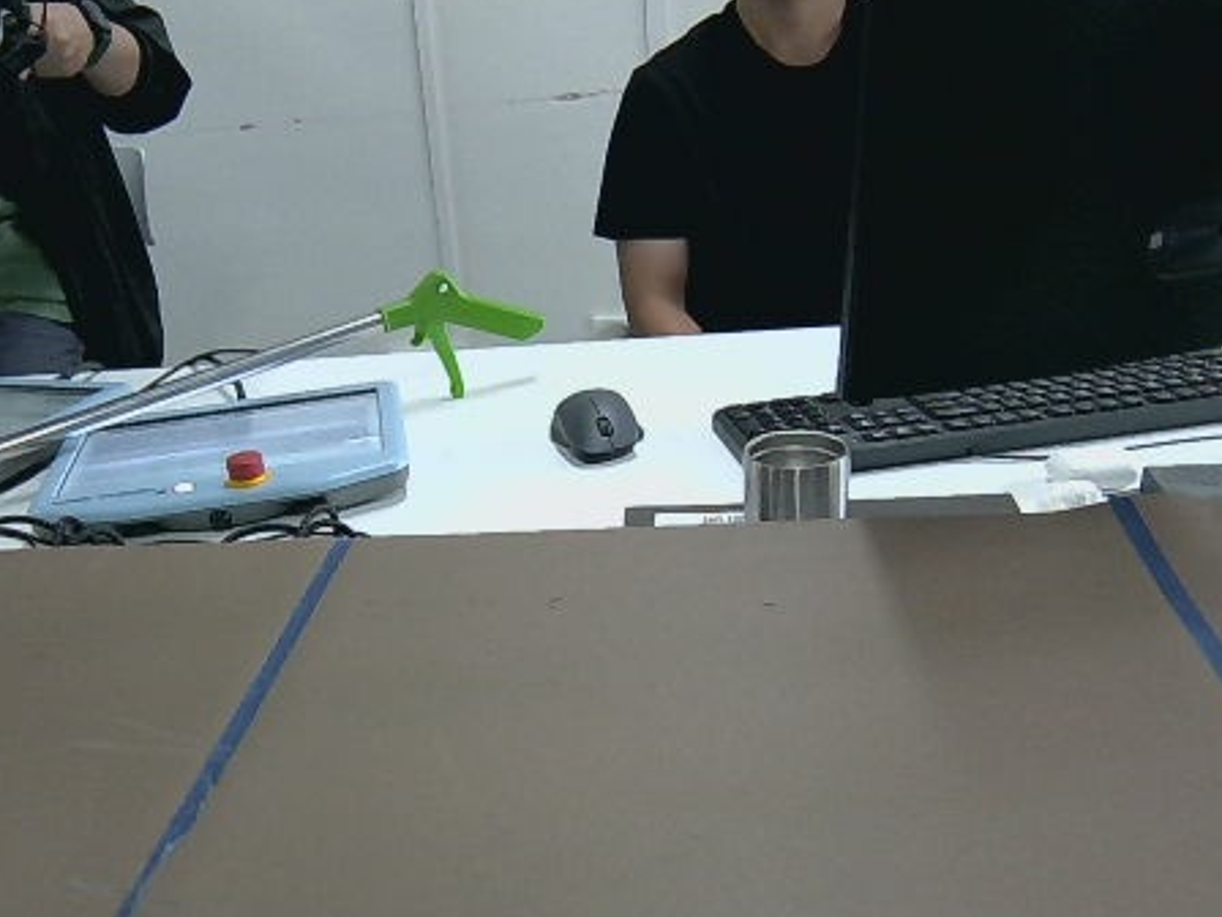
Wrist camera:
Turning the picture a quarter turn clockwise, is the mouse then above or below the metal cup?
above
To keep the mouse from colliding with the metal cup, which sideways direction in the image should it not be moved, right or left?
right
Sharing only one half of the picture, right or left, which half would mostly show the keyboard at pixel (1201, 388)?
right
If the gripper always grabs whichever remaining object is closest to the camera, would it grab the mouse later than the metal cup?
yes
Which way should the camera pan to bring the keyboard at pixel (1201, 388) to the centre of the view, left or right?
right
